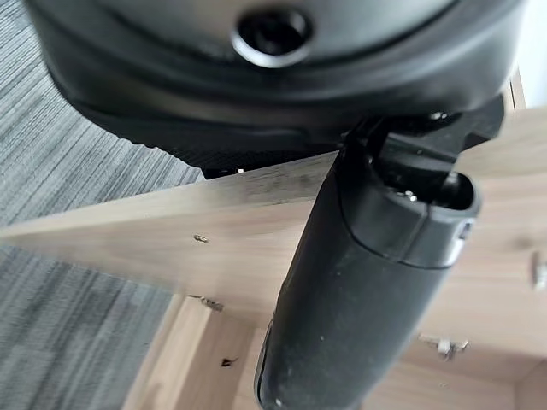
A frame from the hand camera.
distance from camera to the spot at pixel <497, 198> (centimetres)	8.5
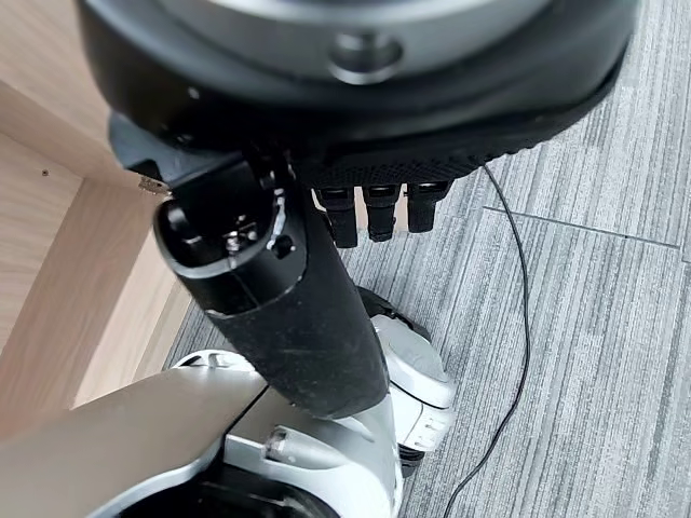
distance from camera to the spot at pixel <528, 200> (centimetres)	56.0
